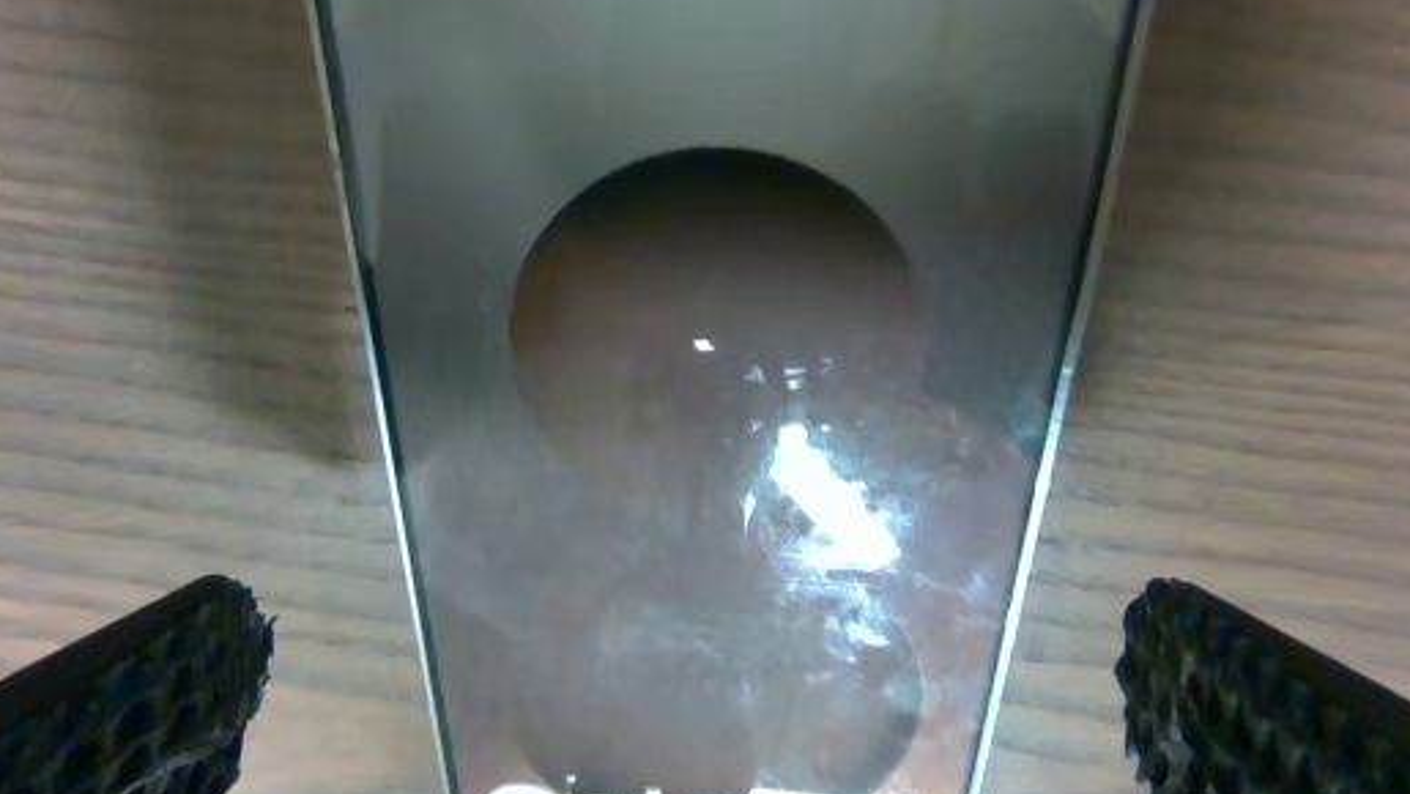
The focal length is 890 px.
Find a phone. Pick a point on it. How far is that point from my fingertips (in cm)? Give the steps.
Where the fingertips would meet: at (691, 633), depth ≈ 9.5 cm
Phone: at (732, 58), depth ≈ 8.3 cm
Forward = object depth - fingertip depth = 8.3 - 9.5 = -1.2 cm
Right of the fingertips ≈ 0.4 cm
Down from the fingertips ≈ -5.8 cm
Total distance = √(forward² + right² + down²) = √((-1.2)² + 0.4² + (-5.8)²) = 5.9 cm
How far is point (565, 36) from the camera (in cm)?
8.3
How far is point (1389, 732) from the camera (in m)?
0.065
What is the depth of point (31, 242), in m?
0.100
